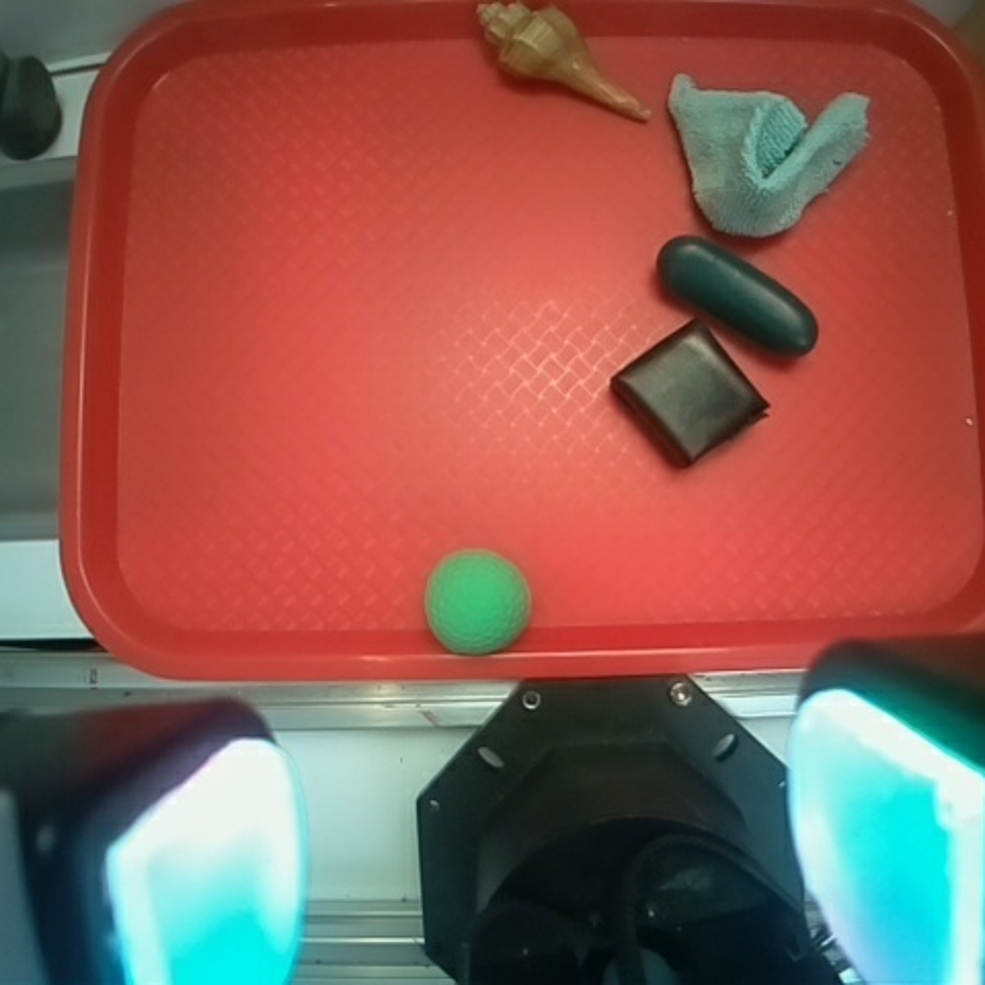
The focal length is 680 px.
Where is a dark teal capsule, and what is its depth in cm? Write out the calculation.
Position in the image: (737, 292)
Opposite edges: (662, 253), (815, 340)
Apparent span = sqrt((815 - 662)^2 + (340 - 253)^2) = 176 px
Physical span: about 7.1 cm
Distance from the camera = focal length * physical span / apparent span = 680 * 7.1 / 176 = 27.4 cm
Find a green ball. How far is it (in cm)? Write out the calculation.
Position in the image: (481, 602)
Opposite edges: (423, 603), (530, 603)
Apparent span = 530 - 423 = 107 px
Physical span: about 4.0 cm
Distance from the camera = focal length * physical span / apparent span = 680 * 4.0 / 107 = 25.4 cm
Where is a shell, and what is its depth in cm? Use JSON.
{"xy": [559, 58], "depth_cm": 28.4}
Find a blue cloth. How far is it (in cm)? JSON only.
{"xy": [764, 154], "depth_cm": 25.3}
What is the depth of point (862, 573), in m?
0.286
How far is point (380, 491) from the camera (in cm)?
28.4
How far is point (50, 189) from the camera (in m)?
0.292
